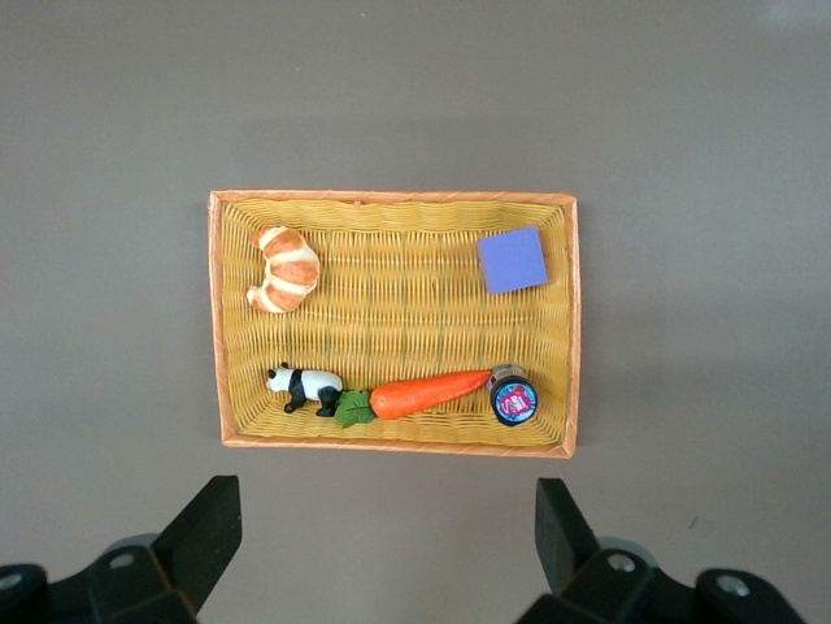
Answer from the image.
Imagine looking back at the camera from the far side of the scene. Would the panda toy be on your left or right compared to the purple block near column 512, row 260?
Right.

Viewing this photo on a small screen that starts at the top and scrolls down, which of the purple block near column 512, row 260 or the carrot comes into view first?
The purple block.

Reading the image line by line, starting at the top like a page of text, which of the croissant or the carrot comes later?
The carrot.

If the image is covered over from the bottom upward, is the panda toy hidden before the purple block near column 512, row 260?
Yes.

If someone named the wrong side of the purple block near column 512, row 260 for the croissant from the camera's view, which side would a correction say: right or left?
Left.

